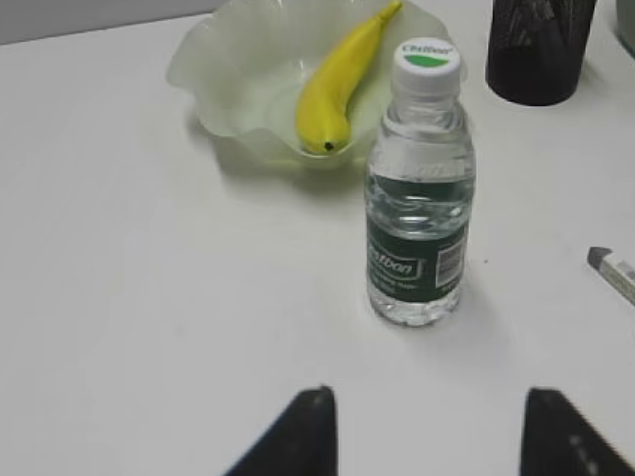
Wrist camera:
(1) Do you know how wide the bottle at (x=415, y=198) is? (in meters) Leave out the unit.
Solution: 0.057
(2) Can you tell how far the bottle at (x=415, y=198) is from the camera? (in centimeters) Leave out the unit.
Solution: 36.5
